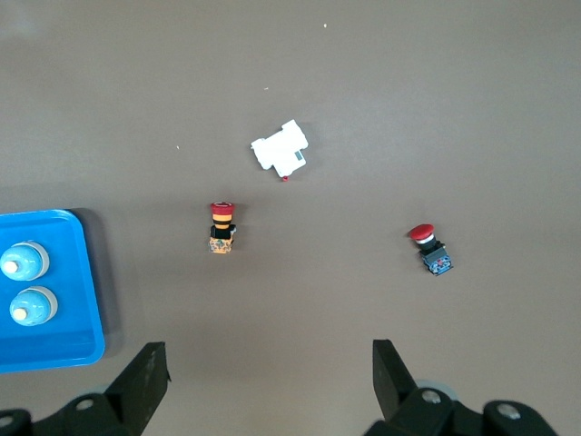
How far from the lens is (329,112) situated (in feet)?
1.785

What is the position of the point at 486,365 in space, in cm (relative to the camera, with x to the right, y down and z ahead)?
(33.7, 25.4, 60.6)

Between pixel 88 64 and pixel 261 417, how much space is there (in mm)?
654

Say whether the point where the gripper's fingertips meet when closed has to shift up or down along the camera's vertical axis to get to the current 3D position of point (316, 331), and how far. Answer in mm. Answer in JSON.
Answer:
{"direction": "down", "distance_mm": 131}

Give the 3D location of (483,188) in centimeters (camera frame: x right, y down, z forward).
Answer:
(30.5, -5.0, 55.9)

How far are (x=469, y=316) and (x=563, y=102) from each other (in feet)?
1.211

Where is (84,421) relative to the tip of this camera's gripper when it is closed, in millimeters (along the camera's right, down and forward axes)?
(-46, -4, -68)

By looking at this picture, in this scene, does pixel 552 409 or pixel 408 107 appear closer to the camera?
pixel 408 107

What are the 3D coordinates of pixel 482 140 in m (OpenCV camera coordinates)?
(0.298, -0.124, 0.547)

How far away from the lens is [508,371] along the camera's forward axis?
0.607 meters

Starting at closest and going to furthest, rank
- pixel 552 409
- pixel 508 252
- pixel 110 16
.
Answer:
pixel 110 16
pixel 508 252
pixel 552 409

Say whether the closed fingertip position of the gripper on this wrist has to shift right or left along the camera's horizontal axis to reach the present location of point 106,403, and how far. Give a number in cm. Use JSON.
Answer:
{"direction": "left", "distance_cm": 4.5}

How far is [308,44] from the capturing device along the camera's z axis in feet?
1.733

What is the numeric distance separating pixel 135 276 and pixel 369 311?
0.397 m

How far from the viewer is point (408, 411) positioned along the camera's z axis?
0.098 metres

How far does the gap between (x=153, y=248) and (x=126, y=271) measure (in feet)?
0.206

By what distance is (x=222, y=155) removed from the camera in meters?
0.556

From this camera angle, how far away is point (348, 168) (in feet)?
1.827

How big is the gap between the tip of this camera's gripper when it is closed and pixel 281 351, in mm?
473

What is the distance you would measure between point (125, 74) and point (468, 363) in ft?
2.430

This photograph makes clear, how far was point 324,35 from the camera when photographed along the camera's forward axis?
526 millimetres

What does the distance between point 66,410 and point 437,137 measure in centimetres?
56.4

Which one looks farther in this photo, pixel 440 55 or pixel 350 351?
pixel 350 351

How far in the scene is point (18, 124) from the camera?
0.550 metres

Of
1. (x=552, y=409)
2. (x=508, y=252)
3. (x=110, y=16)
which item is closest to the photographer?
(x=110, y=16)

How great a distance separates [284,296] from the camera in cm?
59.1
